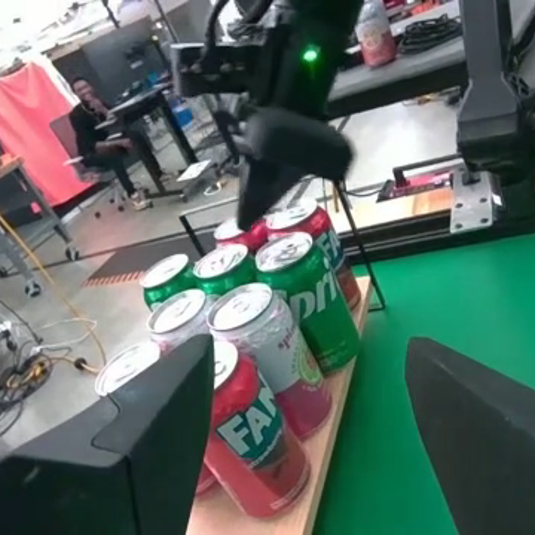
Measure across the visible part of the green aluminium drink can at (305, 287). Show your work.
Physical span ~ 12.9 cm
Opposite edges: (273, 241), (354, 355)
Span in the image = sqrt((354 - 273)**2 + (355 - 241)**2) = 140 px
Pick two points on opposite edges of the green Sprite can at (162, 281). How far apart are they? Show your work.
Physical span ~ 5.3 cm
Opposite edges: (143, 292), (190, 267)
Span in the image = sqrt((190 - 143)**2 + (292 - 267)**2) = 53 px
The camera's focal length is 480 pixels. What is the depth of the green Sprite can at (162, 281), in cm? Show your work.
Distance = focal length * physical span / span in the image = 480 * 5.3 / 53 = 48.0 cm
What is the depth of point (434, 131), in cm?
317.7
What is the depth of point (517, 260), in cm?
53.2
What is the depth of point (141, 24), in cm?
389.4
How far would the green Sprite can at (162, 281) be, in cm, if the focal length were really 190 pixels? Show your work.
Distance = focal length * physical span / span in the image = 190 * 5.3 / 53 = 19.0 cm
